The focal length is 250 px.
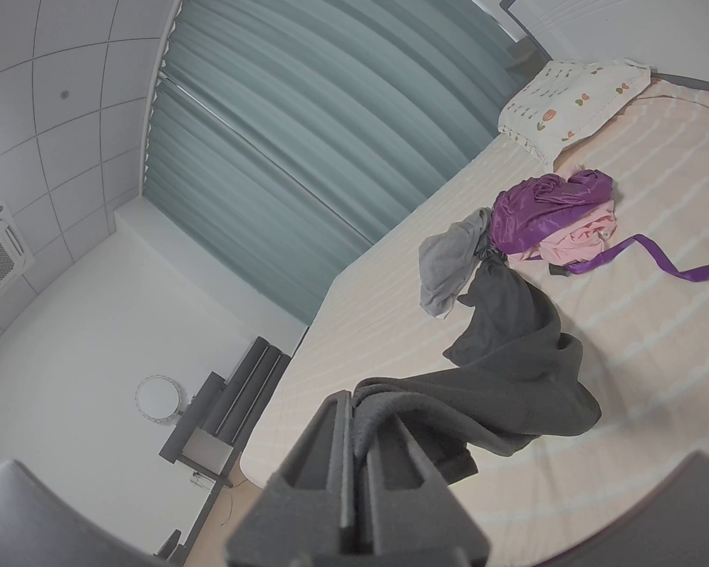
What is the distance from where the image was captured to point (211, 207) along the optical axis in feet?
7.410

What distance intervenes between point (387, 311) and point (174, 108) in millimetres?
2528

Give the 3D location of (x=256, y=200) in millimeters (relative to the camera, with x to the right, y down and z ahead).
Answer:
(-877, -738, 2043)

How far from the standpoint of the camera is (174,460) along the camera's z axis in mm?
1643

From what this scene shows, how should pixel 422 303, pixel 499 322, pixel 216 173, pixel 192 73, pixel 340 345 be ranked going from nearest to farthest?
pixel 499 322, pixel 422 303, pixel 340 345, pixel 192 73, pixel 216 173

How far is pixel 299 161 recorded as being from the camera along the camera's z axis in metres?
1.705

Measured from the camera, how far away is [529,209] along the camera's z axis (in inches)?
16.56

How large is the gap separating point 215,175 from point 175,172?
2.009ft

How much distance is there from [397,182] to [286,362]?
90.70 inches

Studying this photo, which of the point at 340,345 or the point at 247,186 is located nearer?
the point at 340,345

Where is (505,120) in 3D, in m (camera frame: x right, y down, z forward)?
(0.680, -0.708, 0.859)

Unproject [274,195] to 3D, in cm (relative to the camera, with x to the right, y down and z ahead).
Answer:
(-68.2, -74.2, 195.9)

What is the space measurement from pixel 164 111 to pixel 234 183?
106.4 centimetres

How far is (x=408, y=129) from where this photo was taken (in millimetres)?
1371

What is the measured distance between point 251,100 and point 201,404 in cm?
273.2

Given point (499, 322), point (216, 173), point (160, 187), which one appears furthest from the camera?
point (160, 187)

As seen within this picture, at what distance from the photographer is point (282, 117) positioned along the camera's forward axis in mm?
1500

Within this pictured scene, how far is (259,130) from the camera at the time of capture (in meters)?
1.604

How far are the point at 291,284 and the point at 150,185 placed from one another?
2181 mm

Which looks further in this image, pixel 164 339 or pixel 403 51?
pixel 164 339

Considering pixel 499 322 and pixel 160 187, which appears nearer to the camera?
pixel 499 322

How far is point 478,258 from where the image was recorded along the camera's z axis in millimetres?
611

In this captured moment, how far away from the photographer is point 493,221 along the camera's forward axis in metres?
0.525
